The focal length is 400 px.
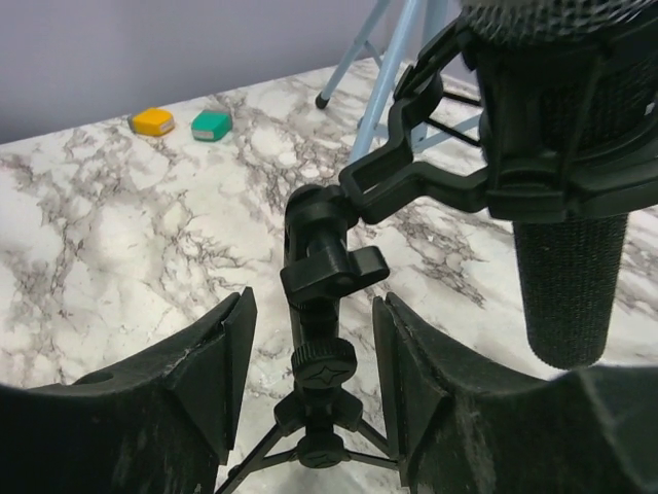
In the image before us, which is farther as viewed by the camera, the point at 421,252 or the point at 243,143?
the point at 243,143

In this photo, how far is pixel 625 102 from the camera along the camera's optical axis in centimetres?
9.6

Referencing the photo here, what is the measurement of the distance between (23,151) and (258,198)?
344 millimetres

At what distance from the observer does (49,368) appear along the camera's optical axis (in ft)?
0.972

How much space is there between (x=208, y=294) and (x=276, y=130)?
0.989ft

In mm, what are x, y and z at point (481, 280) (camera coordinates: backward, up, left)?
(-359, -27, -133)

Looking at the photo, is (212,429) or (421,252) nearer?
(212,429)

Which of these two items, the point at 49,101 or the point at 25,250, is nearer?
the point at 25,250

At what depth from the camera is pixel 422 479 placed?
82 mm

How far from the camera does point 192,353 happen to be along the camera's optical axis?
0.294 feet

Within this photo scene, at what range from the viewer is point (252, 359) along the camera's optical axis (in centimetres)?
30.2

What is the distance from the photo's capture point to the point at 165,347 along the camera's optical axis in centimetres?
9.4

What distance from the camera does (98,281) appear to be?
360mm

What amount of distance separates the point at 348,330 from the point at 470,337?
0.316ft

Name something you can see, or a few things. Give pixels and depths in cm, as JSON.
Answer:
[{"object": "rigid stem", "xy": [320, 310], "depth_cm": 13.1}]

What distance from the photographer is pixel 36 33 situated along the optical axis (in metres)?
0.533

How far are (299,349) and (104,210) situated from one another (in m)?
0.392

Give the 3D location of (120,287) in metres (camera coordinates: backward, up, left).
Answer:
(-0.355, -0.033, 0.187)
